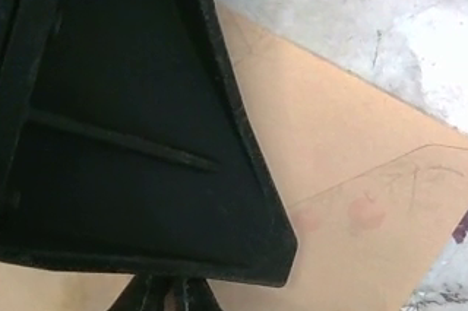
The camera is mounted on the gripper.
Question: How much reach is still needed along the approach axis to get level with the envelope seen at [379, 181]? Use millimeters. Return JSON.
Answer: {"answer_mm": 13}

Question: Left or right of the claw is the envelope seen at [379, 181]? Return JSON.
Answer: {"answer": "right"}

